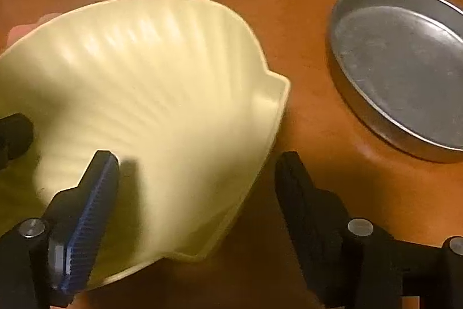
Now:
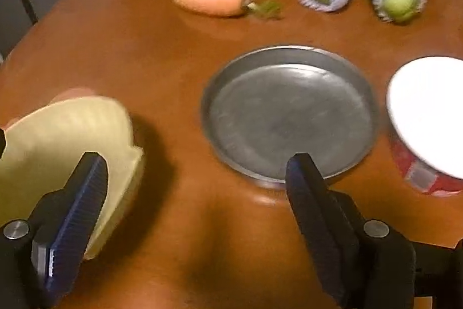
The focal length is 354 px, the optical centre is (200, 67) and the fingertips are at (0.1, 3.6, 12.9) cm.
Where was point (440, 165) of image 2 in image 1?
out of view
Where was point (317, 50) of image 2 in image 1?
[443, 1]
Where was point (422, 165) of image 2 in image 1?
out of view
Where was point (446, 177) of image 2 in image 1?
out of view
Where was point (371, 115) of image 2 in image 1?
out of view
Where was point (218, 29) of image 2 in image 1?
out of view
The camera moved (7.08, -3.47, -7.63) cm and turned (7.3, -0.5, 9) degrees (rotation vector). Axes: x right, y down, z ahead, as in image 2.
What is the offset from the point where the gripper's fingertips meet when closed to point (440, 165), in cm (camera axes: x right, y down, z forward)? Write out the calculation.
Same point in image 1: out of view, so can't triangulate
Depth by eye ≈ 16.1 cm
Right of the camera ≈ 13.6 cm
Down from the camera ≈ 5.5 cm
Offset = (right, down, depth) - fingertips = (13.6, 5.5, 16.1) - (0.1, 3.6, 12.9) = (13.5, 1.9, 3.2) cm
Is that point where the fingertips would close? no
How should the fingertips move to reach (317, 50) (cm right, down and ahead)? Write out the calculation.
Same point in image 1: (443, 1)
Lens distortion: too large to triangulate
Depth by eye ≈ 29.5 cm
Right of the camera ≈ 10.2 cm
Down from the camera ≈ -1.5 cm
Offset = (right, down, depth) - fingertips = (10.2, -1.5, 29.5) - (0.1, 3.6, 12.9) = (10.1, -5.1, 16.6) cm
Is that point where the fingertips would close? no
